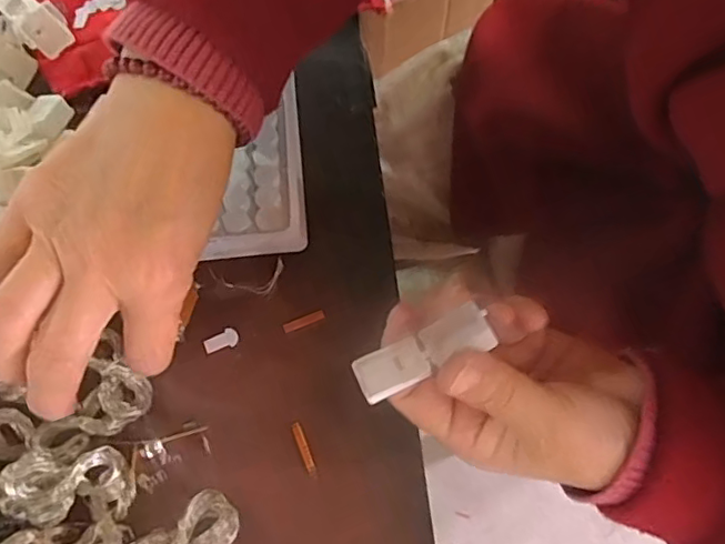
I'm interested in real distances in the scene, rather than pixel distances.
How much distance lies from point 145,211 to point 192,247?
0.076 feet

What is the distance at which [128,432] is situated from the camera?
30.5cm

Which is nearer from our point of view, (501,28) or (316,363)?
(316,363)

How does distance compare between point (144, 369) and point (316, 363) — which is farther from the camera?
point (316, 363)

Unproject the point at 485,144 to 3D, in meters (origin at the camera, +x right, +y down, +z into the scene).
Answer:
(0.083, -0.086, 0.420)

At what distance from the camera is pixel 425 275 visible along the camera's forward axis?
18.73 inches

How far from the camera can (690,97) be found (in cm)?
26.3

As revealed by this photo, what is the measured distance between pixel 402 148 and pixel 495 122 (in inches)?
3.48

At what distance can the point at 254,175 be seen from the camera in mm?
322

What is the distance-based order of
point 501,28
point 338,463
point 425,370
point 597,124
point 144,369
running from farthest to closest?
1. point 501,28
2. point 597,124
3. point 338,463
4. point 144,369
5. point 425,370

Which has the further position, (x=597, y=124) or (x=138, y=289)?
(x=597, y=124)

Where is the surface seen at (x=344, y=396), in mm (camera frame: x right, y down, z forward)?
(-9, 63, 314)

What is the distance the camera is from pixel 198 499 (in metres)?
0.30

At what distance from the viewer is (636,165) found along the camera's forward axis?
378 mm

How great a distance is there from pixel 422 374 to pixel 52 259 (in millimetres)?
148

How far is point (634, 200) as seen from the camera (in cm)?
38.2

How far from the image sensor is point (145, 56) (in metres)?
0.24

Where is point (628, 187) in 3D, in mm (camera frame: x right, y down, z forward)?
(164, -52, 382)

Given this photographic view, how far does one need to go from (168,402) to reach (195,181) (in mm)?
122

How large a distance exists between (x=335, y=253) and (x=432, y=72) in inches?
8.79

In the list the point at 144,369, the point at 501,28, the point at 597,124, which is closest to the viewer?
the point at 144,369

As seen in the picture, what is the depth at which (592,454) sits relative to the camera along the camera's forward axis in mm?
251

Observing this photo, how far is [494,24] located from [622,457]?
0.33m
